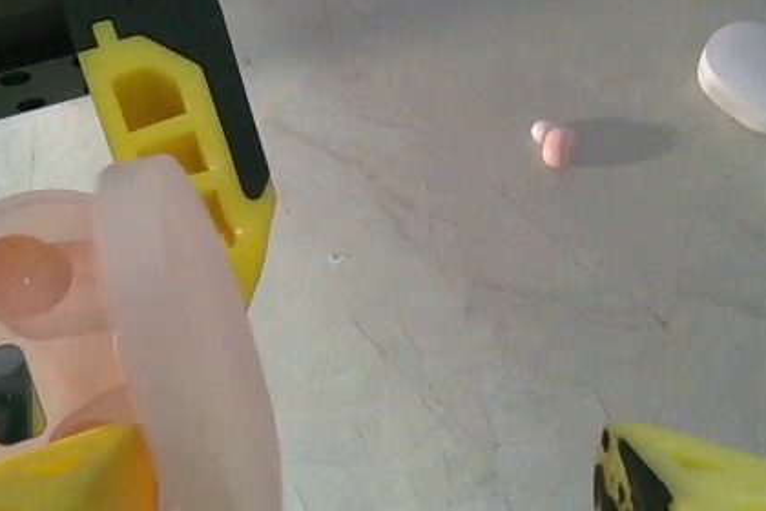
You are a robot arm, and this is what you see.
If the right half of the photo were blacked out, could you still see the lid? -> yes
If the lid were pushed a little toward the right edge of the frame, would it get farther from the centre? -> no
